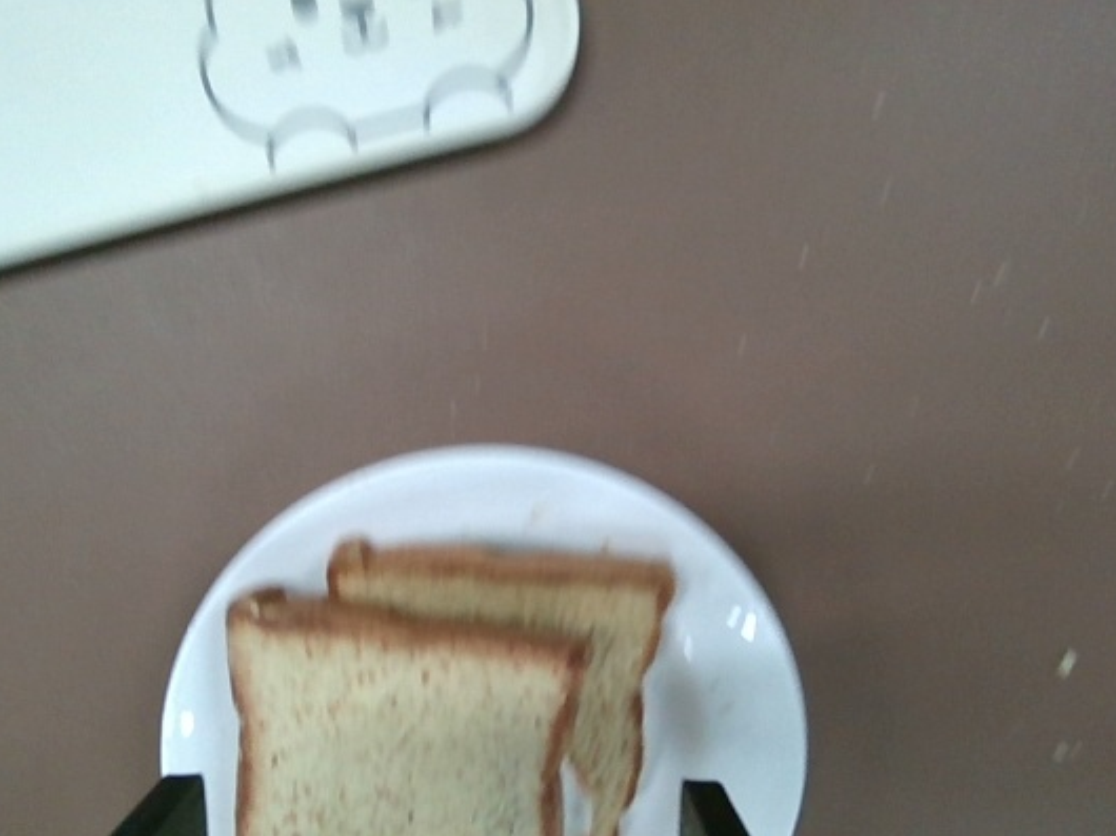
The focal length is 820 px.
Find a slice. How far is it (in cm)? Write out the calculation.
Location: (403, 738)
Edge pixels: (239, 789), (561, 827)
Size in the image = √((561 - 239)² + (827 - 789)²) = 324 px
Real size ≈ 10.0 cm
Distance = focal length × real size / size in the image = 820 × 10.0 / 324 = 25.3 cm
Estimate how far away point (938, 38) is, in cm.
28.4
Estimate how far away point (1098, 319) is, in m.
0.299
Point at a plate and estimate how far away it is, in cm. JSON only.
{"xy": [721, 685], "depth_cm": 29.1}
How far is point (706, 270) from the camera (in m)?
0.294
